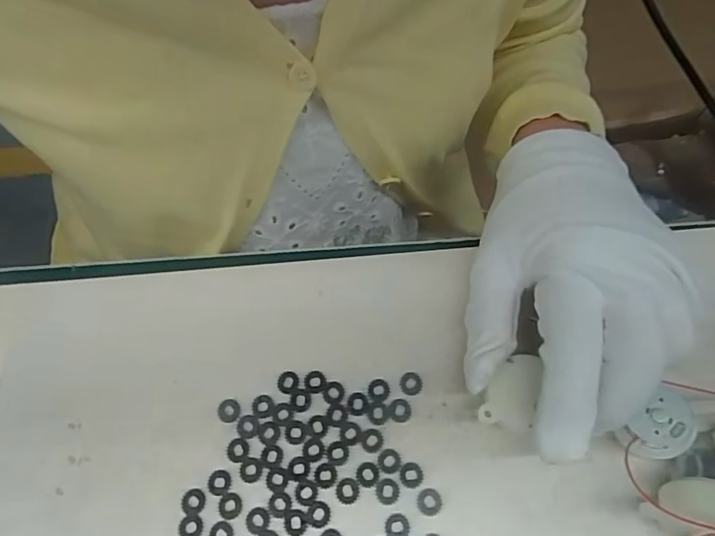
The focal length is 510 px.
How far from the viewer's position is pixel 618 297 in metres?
0.201

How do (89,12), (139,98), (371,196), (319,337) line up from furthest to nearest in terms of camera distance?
(371,196) → (319,337) → (139,98) → (89,12)

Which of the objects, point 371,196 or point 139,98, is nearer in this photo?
point 139,98

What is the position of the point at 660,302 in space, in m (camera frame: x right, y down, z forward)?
(0.118, 0.014, 0.200)

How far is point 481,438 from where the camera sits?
230 millimetres

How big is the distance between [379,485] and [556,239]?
0.131m

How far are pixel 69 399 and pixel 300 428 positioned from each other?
0.368 feet

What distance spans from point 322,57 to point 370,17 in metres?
0.027

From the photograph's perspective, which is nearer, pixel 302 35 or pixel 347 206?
pixel 302 35

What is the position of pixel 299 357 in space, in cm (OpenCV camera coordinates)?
(-2.8, 4.4, 24.7)

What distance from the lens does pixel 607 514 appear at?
21.5cm

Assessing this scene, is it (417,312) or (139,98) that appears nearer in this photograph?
(139,98)

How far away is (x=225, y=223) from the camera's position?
277mm

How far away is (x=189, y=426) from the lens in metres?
0.237

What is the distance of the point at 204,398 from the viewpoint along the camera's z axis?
0.793 feet

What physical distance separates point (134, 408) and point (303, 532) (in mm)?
97

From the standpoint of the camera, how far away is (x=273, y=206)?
0.285 meters

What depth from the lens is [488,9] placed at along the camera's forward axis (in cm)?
25.4

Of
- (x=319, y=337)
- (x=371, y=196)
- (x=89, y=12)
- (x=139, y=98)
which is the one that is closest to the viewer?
(x=89, y=12)

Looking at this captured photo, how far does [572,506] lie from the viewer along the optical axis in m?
0.217

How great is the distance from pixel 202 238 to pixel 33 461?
0.133 m

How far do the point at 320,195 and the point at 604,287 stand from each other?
15.7 cm

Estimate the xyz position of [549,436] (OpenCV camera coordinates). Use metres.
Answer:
(0.073, 0.064, 0.194)
